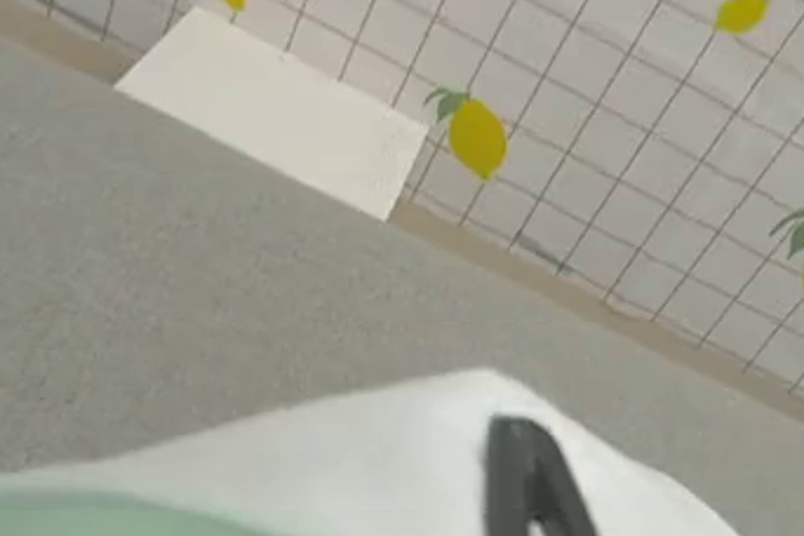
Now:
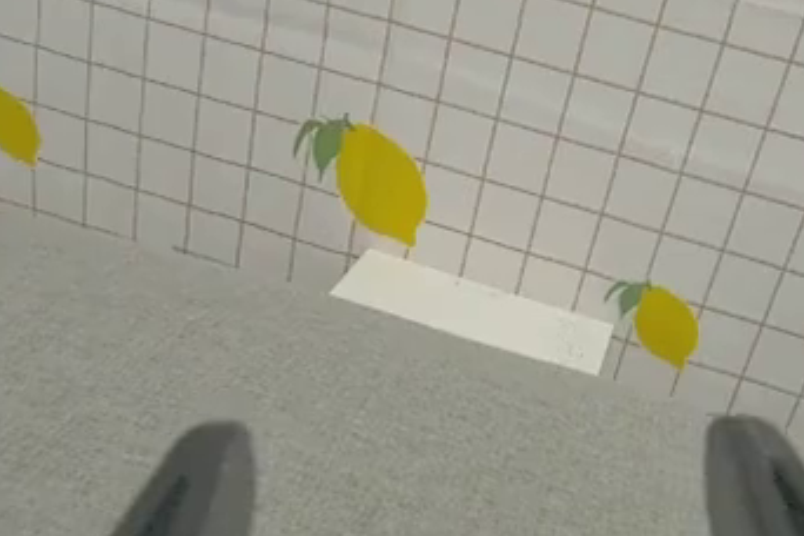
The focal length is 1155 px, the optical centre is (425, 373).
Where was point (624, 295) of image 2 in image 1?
[443, 101]
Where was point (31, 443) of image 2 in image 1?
out of view
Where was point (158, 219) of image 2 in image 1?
out of view
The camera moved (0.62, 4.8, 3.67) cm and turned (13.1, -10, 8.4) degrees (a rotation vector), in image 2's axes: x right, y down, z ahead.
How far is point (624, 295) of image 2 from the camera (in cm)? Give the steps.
Match in image 1: (443, 101)
Lens distortion: small
Without the rotation = (443, 101) rotated by (-13.1, 10, -8.4) degrees = (624, 353)
Disparity in y = 353 - 295 = 58 px
Pixels from centre = 353 - 373 = -20 px
Depth = (focal length * move down - pixels from centre * move ahead) / disparity = (1155 * 4.8 - (-20) * 3.67) / 58 = (5544 - (-73.4)) / 58 = 5617.4 / 58 = 96.9 cm
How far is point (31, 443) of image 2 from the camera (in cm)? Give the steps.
Match in image 1: out of view, so can't triangulate
Depth by eye ≈ 32.9 cm
